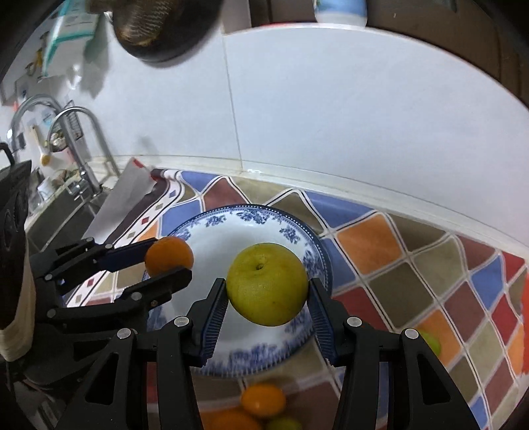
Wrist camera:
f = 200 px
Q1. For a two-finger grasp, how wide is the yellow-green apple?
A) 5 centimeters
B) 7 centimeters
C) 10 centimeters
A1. A) 5 centimeters

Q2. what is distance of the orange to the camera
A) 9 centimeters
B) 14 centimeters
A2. B) 14 centimeters

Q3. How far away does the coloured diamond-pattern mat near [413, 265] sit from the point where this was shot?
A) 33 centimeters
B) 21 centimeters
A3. B) 21 centimeters

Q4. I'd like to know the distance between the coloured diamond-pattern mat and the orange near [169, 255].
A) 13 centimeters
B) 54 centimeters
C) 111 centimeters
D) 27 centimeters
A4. D) 27 centimeters

